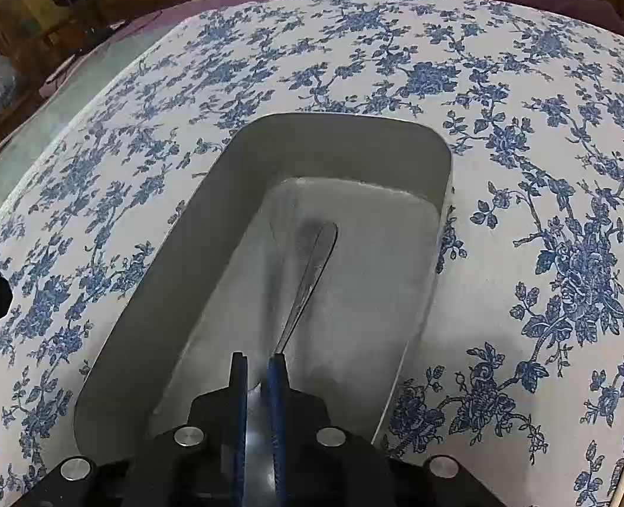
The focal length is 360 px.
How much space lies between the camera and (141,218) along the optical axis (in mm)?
266

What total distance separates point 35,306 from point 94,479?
267 millimetres

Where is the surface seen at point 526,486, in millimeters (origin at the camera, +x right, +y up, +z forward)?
(103, -100, 118)

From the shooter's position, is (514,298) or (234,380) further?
(514,298)

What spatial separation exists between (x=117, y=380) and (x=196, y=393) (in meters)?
0.044

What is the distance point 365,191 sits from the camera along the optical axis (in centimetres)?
22.5

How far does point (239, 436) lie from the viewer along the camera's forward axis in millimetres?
79

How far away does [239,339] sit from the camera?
0.189 m

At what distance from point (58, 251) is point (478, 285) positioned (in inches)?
13.10

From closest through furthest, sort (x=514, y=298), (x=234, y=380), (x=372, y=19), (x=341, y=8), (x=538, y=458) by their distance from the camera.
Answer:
(x=234, y=380) → (x=538, y=458) → (x=514, y=298) → (x=372, y=19) → (x=341, y=8)

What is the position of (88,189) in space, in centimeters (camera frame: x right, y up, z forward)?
(-22.3, 6.9, 31.5)

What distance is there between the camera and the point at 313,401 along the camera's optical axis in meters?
0.096

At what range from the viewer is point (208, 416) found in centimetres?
8.4

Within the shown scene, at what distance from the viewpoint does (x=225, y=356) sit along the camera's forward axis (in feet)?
0.606

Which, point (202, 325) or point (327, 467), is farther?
point (202, 325)

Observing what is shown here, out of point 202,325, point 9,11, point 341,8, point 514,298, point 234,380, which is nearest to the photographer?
point 234,380

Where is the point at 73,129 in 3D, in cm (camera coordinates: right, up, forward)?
(-33.5, 18.8, 42.2)

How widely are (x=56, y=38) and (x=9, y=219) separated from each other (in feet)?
4.724

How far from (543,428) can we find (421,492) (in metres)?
0.112

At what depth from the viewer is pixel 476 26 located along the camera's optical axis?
337mm

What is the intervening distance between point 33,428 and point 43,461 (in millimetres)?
28

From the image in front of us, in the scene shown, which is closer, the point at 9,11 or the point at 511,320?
the point at 511,320

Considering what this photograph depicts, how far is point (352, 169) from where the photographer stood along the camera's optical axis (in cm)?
22.4
